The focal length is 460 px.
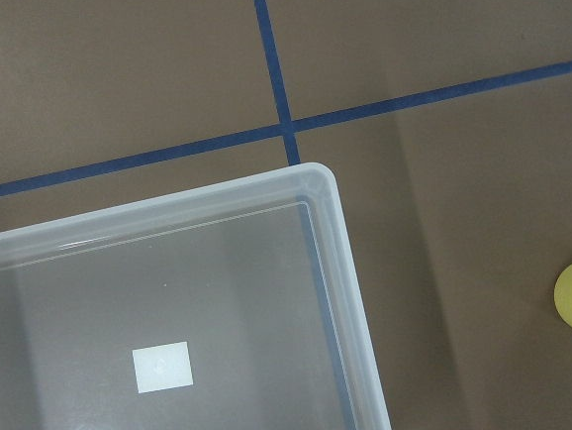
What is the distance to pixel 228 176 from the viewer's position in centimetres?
38.0

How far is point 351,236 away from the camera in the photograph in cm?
37.6

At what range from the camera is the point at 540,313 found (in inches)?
14.59

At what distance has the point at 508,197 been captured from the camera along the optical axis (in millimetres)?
373

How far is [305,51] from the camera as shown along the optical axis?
380 millimetres

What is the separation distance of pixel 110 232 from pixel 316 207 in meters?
0.17

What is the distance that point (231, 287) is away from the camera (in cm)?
37.6

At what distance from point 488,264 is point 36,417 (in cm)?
39.0

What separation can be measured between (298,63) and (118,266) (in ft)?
0.73

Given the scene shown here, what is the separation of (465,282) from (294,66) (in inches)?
8.87

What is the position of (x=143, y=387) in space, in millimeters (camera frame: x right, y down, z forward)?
(-116, 140, 373)

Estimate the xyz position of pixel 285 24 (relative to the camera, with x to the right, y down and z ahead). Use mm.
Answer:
(0, -159, 381)

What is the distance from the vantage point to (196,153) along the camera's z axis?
38.1 centimetres

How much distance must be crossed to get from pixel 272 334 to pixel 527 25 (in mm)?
328

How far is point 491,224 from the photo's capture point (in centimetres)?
37.3

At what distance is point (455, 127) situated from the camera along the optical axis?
1.231ft

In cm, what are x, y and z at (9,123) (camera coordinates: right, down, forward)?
(-23.3, -7.7, 38.5)

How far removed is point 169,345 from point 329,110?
232 millimetres
